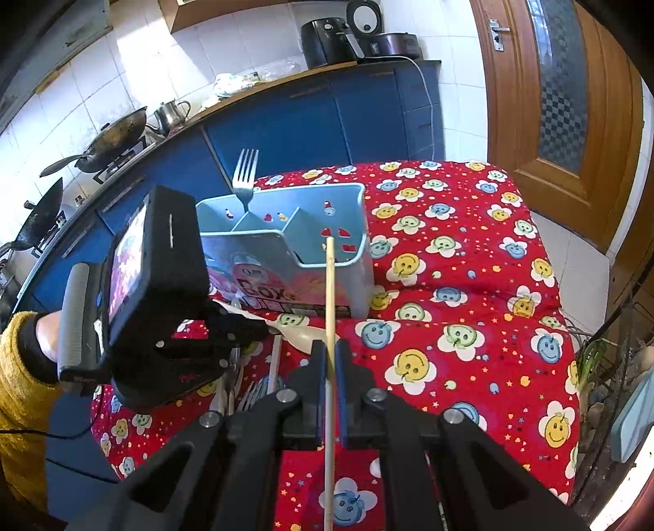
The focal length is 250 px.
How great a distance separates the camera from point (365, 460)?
0.476 ft

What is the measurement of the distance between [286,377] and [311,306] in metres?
0.07

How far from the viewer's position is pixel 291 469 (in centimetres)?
15.2

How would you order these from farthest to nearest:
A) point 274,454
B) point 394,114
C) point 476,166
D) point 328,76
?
point 394,114, point 328,76, point 476,166, point 274,454

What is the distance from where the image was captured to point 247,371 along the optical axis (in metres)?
0.22

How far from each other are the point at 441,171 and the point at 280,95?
0.58 metres

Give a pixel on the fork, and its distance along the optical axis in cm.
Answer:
[244, 176], 22.2 cm

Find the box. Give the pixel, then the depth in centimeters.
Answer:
[311, 229], 24.4 centimeters

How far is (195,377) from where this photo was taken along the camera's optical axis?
0.14 meters

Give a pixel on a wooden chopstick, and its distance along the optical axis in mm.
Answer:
(329, 294), 136 mm

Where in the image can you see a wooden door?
(560, 102)

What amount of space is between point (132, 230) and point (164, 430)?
0.22 metres

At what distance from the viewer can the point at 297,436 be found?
0.06 meters

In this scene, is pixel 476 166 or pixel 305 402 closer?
pixel 305 402

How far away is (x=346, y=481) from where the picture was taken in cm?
13.7

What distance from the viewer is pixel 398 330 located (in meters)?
0.21

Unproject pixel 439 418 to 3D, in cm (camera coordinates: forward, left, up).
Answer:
(6.5, -3.5, -4.2)

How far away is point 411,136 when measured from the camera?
105.1cm

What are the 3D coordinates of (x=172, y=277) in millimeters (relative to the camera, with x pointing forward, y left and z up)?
(83, 60, 2)

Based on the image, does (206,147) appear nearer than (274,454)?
No

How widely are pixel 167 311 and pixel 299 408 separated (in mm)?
67
